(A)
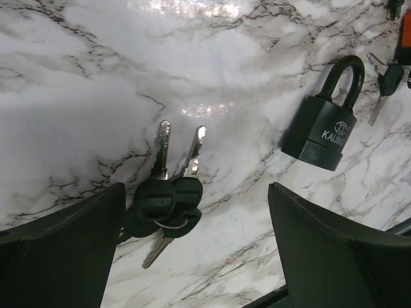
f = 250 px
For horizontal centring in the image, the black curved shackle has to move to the left.
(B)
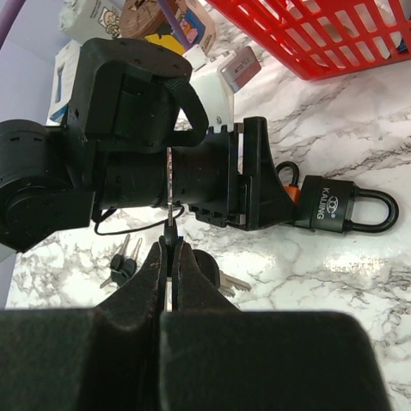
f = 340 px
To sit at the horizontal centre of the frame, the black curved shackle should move left.
